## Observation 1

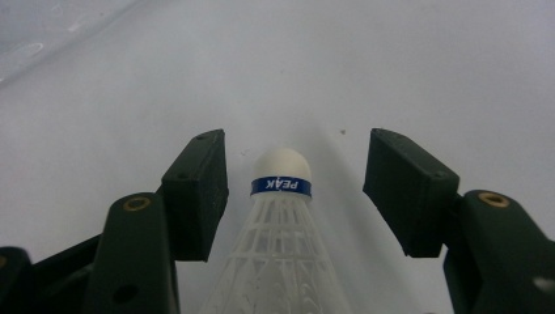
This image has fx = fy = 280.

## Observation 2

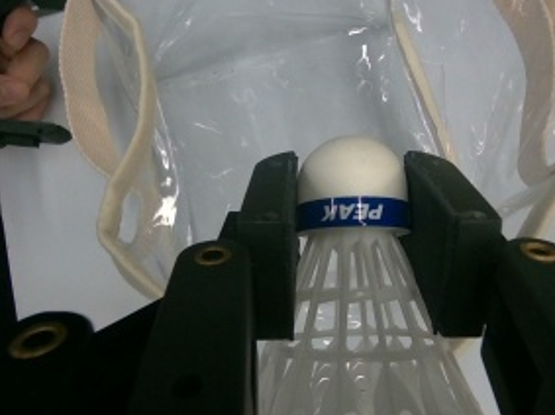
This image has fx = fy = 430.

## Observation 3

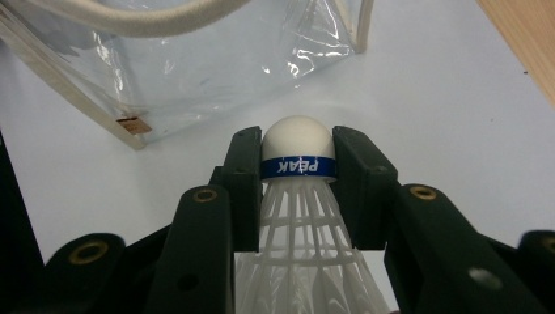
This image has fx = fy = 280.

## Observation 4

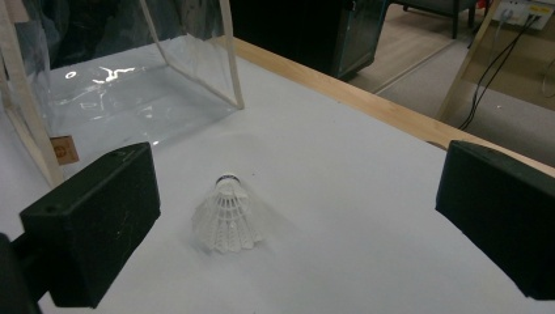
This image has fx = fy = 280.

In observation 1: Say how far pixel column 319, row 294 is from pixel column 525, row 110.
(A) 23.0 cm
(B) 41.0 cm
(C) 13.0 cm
C
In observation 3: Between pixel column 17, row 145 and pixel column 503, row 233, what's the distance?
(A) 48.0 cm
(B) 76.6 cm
A
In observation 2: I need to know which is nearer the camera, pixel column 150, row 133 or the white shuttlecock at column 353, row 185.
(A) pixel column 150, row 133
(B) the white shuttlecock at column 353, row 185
B
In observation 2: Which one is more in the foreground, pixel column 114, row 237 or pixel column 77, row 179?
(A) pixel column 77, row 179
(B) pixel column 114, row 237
B
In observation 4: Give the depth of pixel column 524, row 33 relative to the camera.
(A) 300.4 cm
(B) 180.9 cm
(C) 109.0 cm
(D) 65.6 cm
C
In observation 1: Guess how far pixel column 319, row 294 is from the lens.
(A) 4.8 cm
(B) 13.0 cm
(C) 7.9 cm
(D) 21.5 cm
B
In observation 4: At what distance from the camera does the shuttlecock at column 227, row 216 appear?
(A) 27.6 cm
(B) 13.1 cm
A
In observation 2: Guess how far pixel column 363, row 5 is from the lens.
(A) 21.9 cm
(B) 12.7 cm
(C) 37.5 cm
C
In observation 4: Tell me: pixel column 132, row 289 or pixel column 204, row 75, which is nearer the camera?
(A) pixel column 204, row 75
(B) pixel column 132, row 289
B
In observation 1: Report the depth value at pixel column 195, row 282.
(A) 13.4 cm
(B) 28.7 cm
A
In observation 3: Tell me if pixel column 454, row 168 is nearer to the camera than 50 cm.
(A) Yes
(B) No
A
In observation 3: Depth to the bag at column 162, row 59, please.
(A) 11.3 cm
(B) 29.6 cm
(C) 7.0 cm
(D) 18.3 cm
B
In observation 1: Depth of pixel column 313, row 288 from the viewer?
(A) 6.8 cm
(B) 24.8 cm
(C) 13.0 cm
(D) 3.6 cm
C
